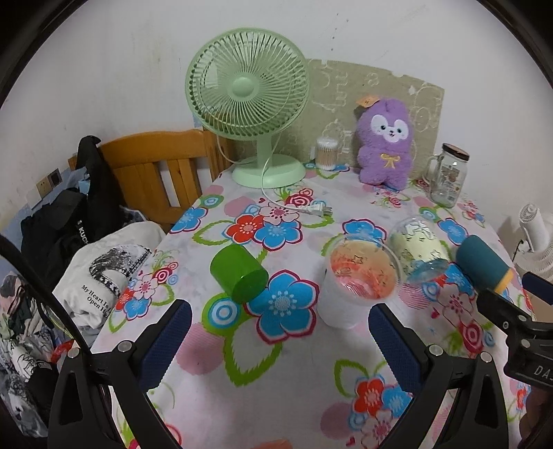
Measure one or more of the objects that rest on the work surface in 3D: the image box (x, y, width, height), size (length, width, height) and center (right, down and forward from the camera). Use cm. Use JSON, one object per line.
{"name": "green cup", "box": [210, 243, 59, 61], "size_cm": [4.8, 4.6, 4.9], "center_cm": [-4.2, 5.9, 22.8]}

